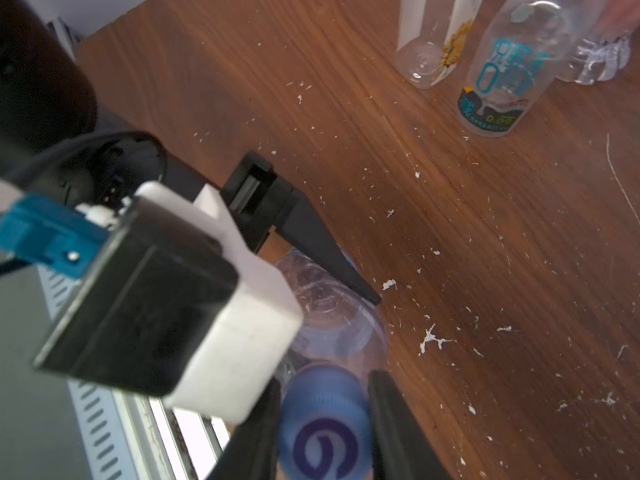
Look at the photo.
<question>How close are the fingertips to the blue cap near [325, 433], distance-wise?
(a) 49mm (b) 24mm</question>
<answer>b</answer>
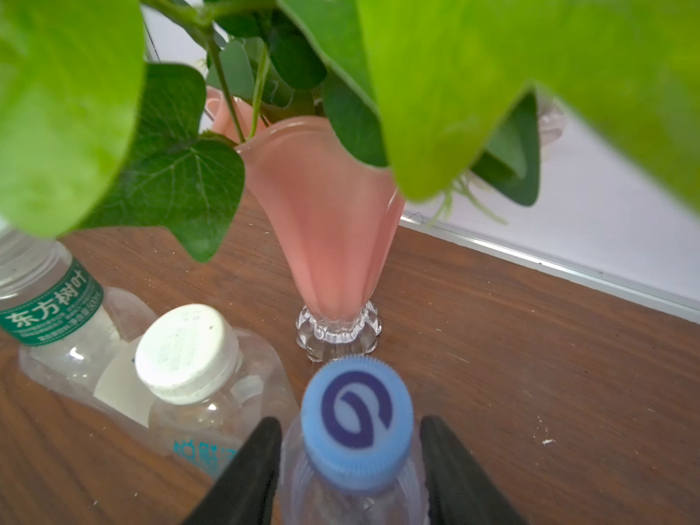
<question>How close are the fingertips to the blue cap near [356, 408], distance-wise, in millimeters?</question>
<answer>14mm</answer>
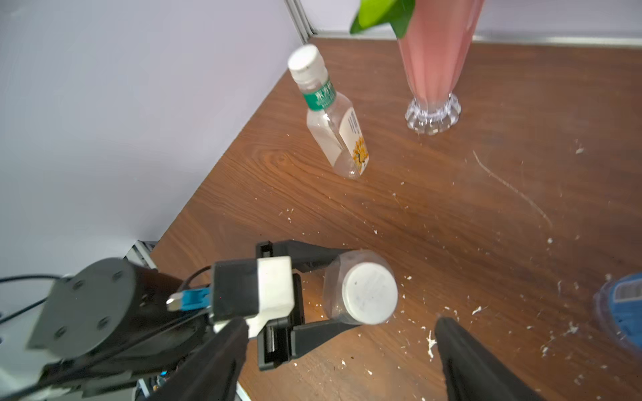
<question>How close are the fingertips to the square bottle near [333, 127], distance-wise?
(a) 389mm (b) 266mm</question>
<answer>b</answer>
